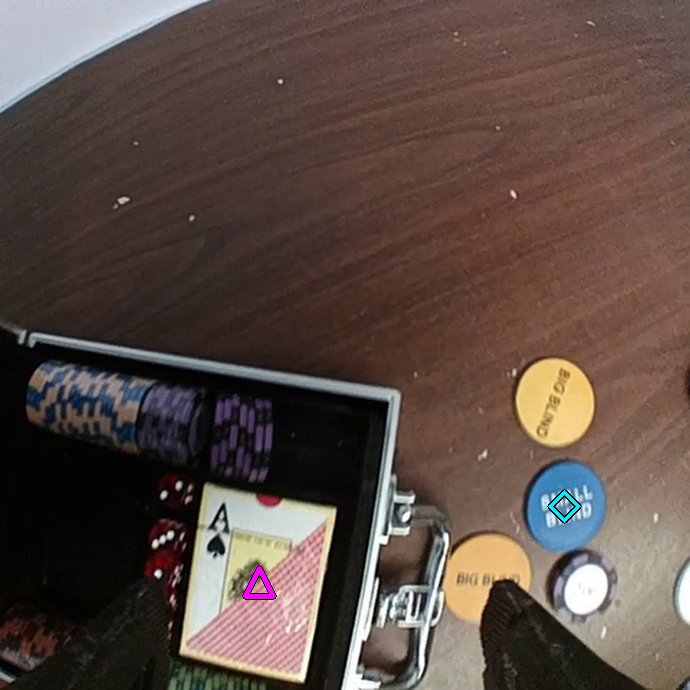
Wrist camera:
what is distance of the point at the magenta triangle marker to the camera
0.211m
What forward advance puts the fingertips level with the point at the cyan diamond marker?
0.114m
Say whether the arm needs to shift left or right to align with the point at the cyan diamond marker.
right
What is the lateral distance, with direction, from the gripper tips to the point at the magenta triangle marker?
left 0.031m
